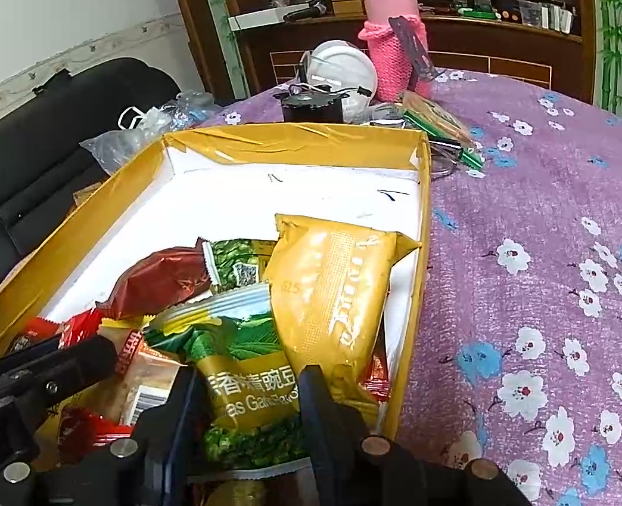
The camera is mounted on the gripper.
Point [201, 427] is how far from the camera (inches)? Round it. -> 4 inches
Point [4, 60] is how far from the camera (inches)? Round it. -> 33 inches
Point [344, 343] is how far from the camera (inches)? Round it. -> 5 inches
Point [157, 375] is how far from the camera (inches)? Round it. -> 5 inches
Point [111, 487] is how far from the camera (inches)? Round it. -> 2 inches
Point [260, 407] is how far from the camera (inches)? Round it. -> 4 inches
